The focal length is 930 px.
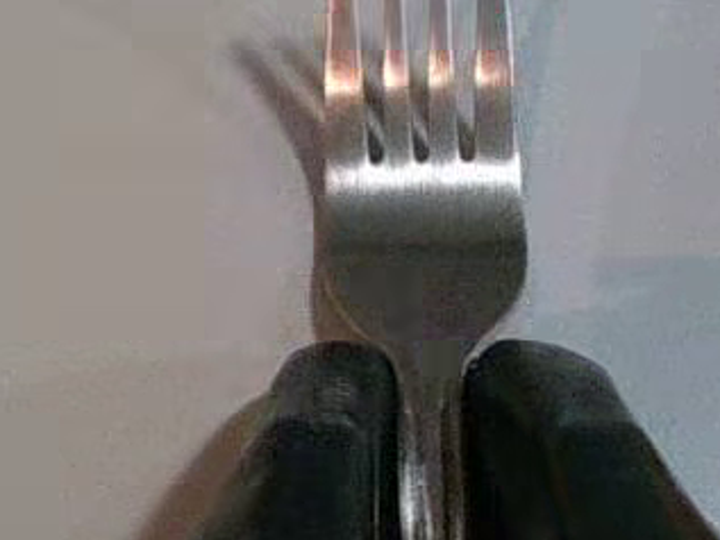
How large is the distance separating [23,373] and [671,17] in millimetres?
99

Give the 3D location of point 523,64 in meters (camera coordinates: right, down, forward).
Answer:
(0.022, -0.028, 0.128)

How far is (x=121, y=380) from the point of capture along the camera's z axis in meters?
0.109

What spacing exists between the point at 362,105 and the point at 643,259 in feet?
0.138

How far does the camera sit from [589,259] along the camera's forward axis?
0.369 feet

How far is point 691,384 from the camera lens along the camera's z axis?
10.5 cm

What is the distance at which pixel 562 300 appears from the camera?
0.111 meters

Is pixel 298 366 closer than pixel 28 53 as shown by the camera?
Yes

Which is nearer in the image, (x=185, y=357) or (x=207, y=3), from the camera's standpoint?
(x=185, y=357)

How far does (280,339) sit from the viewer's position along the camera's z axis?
0.356 ft

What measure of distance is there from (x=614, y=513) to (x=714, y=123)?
71mm

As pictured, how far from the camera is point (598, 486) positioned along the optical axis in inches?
2.70

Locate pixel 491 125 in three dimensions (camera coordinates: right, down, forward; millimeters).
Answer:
(17, -19, 123)

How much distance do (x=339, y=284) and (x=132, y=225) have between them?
29 mm

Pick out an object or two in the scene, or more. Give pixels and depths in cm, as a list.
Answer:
- fork (419, 193): 12.0 cm

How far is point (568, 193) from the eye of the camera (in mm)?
117

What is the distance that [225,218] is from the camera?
0.119 metres
